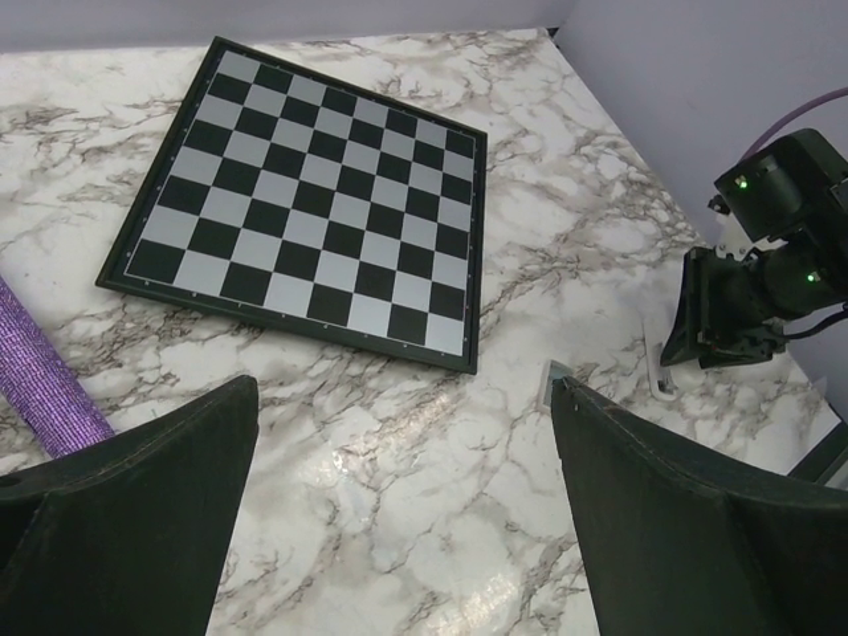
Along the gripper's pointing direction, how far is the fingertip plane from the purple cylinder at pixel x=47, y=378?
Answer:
Something like 10.9 cm.
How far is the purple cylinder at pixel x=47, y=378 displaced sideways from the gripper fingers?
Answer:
Roughly 24.5 cm left.
